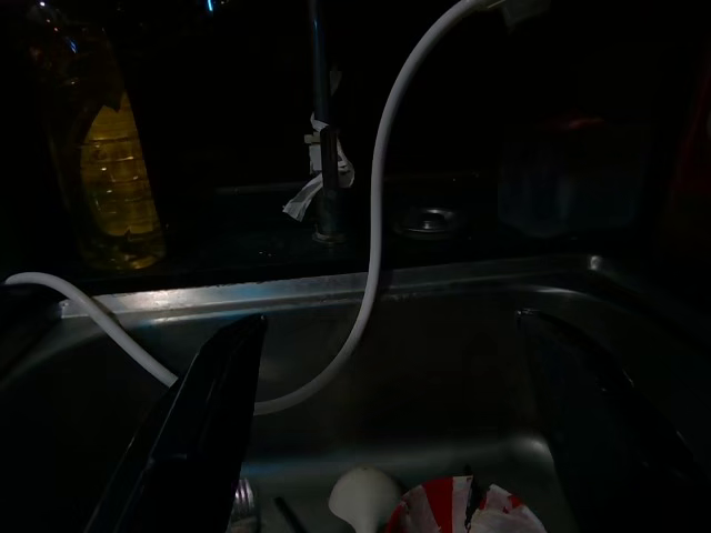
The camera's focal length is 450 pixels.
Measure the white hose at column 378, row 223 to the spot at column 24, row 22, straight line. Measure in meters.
0.324
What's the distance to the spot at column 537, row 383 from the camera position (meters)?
0.099
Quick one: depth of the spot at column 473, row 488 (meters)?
0.410
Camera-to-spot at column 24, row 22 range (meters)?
0.357
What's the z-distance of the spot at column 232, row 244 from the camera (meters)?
0.464
